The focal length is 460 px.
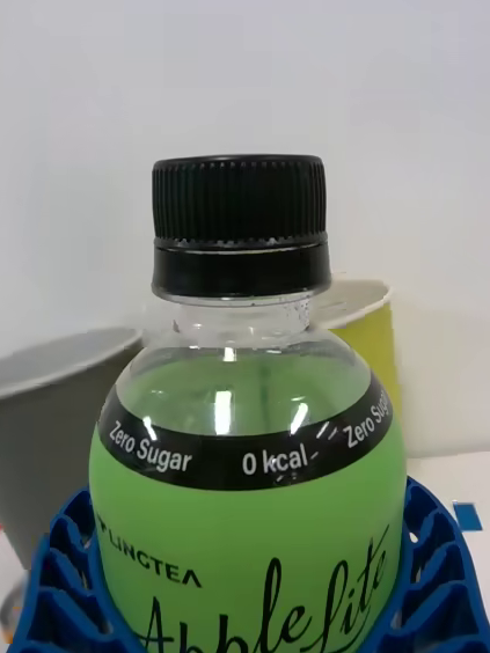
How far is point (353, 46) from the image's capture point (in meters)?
0.421

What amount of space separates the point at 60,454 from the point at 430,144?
17.92 inches

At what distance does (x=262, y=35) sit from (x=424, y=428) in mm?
457

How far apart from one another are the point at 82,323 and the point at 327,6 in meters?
0.429

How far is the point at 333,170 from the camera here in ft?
1.499

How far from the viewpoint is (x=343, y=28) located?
0.418 metres

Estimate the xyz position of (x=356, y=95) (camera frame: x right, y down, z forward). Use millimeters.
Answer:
(109, -226, 433)

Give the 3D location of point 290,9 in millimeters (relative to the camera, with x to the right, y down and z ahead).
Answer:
(43, -303, 420)

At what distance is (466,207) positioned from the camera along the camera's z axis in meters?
0.449

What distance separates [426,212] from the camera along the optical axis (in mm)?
456

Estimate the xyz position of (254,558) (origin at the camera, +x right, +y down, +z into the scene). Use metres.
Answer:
(0.002, 0.041, 0.081)

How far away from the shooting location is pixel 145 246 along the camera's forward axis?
0.512 m

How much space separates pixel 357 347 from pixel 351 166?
0.713ft

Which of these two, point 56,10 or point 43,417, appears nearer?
point 43,417

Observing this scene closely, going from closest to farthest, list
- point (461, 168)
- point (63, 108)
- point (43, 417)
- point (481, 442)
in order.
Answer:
1. point (43, 417)
2. point (461, 168)
3. point (63, 108)
4. point (481, 442)

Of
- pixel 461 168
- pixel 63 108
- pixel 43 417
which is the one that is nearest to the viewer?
pixel 43 417

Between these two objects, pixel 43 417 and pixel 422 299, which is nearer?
pixel 43 417

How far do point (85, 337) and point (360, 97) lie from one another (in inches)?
15.83

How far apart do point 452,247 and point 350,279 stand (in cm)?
10.8

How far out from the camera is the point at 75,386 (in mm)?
402

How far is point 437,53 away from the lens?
0.411 m

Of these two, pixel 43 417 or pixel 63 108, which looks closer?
pixel 43 417

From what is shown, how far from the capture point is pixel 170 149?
1.562ft
